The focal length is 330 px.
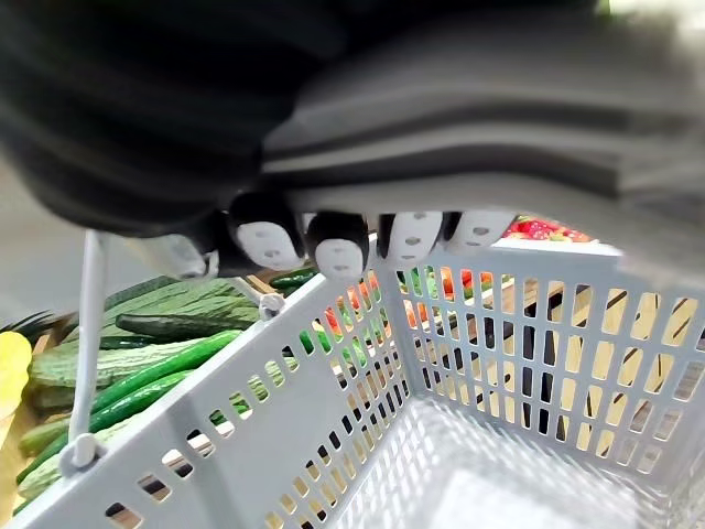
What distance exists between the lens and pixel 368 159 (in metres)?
0.06

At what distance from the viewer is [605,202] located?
55 millimetres

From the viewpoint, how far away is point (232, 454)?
0.19 meters

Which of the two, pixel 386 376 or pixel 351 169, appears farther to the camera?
pixel 386 376

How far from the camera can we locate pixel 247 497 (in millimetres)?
208

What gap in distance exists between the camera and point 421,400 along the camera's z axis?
34.5 cm

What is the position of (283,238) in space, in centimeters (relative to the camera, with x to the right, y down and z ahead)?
(-1.4, -0.9, 7.9)

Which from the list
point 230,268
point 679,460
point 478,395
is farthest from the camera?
point 478,395

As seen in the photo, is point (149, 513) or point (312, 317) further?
point (312, 317)

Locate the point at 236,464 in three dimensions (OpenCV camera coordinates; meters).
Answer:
(-0.061, 0.105, 0.188)

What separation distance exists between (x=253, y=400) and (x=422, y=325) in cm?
17.4

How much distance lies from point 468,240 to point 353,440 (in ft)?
0.80

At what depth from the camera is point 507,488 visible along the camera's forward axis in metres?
0.26

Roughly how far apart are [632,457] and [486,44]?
312mm

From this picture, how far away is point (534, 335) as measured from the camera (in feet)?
0.79

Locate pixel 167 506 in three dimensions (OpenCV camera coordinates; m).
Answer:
(-0.084, 0.110, 0.159)

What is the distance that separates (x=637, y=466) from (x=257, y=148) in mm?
328

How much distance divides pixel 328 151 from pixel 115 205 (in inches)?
1.63

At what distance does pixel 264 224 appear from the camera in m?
0.07

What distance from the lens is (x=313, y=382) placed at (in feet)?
0.77

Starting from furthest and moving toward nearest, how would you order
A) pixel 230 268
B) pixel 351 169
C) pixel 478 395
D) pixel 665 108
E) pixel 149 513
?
pixel 478 395 → pixel 149 513 → pixel 230 268 → pixel 351 169 → pixel 665 108

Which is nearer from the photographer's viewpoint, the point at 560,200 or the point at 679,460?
the point at 560,200

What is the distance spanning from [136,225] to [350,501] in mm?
286
